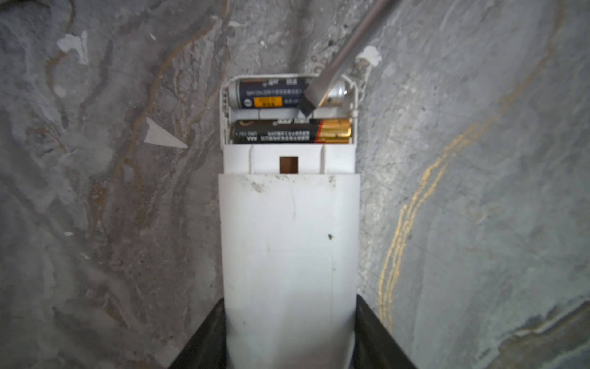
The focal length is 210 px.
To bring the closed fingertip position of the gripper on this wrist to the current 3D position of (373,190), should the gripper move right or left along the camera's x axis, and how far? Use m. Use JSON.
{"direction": "right", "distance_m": 0.038}

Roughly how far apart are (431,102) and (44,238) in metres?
0.182

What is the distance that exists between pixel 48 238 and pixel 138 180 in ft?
0.168

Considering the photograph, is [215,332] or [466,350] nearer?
[215,332]

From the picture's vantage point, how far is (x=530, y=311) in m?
0.096

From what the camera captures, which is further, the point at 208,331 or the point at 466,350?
the point at 466,350

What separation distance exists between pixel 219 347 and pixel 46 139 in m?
0.112

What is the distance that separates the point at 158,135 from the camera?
0.090 meters

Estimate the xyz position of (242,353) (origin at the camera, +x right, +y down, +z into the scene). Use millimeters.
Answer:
(-18, 60, 81)

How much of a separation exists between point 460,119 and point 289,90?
74 mm

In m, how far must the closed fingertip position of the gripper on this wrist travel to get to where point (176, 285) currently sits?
0.053

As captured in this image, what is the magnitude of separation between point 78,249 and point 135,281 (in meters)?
0.030

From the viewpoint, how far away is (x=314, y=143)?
7.8cm

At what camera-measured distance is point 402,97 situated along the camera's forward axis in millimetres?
87

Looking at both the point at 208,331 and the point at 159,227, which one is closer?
the point at 208,331

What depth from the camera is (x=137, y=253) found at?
3.77 inches

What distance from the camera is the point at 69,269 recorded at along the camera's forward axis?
3.83 inches

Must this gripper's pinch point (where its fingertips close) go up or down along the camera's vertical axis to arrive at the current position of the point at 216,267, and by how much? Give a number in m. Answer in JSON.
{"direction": "up", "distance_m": 0.018}

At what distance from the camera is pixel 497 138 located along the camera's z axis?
88 millimetres

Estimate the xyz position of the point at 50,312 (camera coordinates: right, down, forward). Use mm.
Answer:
(-116, 55, 100)

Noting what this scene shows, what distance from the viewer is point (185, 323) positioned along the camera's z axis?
9.9 cm

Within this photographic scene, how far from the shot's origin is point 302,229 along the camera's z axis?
76 millimetres

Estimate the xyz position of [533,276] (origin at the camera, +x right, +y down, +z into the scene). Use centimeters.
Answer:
(11.2, 3.7, 9.4)

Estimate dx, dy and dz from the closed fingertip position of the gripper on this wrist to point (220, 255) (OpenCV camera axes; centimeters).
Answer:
(-3.1, -2.3, 0.1)

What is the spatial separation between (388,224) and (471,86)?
0.063m
